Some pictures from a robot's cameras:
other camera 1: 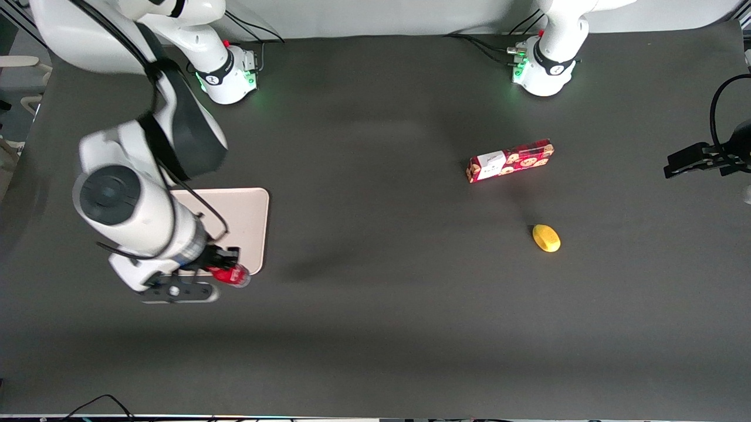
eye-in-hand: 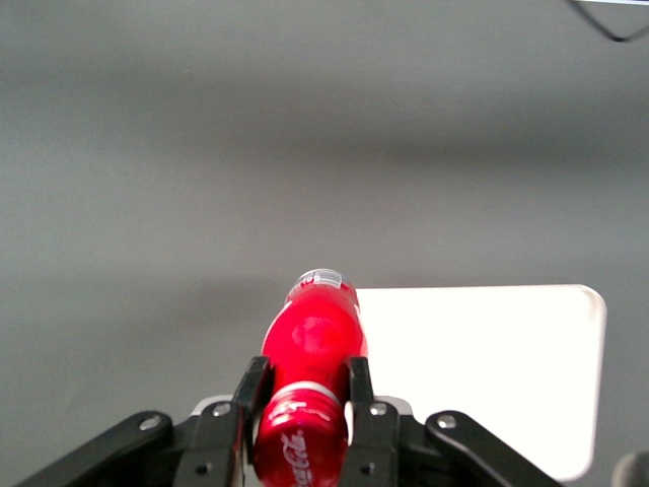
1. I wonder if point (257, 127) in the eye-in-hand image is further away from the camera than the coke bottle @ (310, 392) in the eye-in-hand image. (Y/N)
Y
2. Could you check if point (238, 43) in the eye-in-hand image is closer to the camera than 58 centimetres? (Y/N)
Y
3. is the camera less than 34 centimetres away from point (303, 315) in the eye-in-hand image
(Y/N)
Y
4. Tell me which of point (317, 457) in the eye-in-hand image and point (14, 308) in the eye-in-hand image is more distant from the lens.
point (14, 308) in the eye-in-hand image
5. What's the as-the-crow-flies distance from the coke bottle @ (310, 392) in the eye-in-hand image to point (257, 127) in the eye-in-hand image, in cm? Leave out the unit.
36.4
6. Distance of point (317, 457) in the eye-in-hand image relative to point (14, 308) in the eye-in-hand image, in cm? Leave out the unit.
46.2
